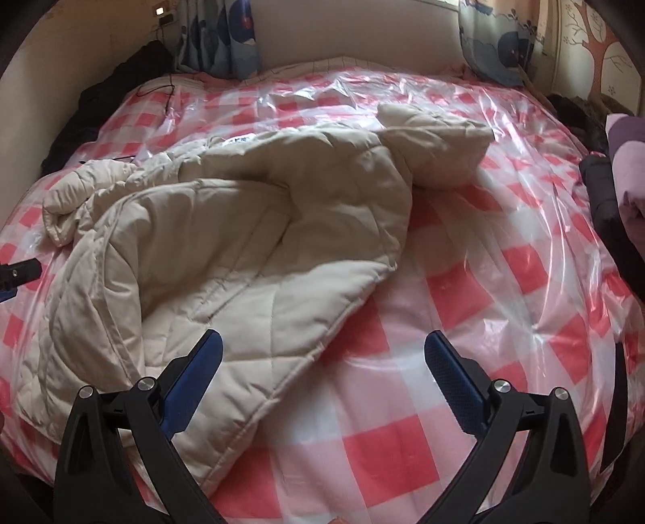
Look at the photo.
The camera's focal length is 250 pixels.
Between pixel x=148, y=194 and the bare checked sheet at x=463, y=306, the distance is 28.2 centimetres.
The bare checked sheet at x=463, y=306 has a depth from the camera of 18.8 centimetres.
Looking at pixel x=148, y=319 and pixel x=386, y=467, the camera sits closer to pixel x=386, y=467.
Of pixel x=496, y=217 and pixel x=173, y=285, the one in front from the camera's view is pixel x=173, y=285.
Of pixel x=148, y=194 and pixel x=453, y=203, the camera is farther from pixel x=453, y=203.
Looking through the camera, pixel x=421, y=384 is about 14.7 centimetres away.
